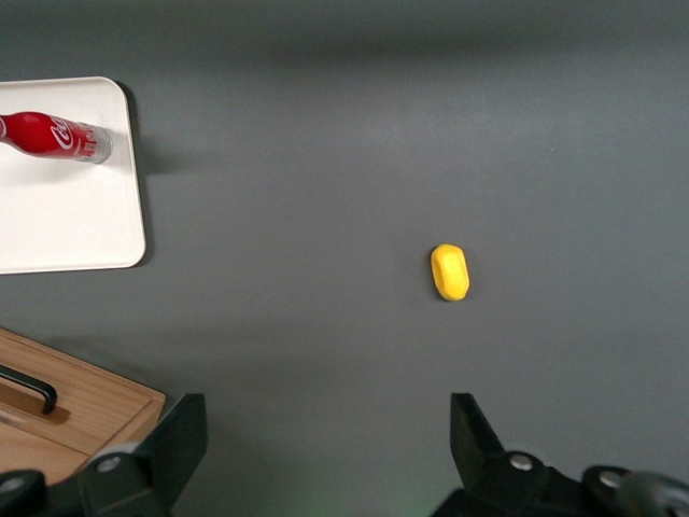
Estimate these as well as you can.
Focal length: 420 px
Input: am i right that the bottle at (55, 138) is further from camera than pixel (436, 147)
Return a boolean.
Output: false
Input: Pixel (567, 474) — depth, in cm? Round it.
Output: 67 cm
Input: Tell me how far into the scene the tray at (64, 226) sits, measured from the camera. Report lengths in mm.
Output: 603 mm
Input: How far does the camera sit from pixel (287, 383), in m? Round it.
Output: 0.64 m
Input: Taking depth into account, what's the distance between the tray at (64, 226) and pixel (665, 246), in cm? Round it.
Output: 89 cm
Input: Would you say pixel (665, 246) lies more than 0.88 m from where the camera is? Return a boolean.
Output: false
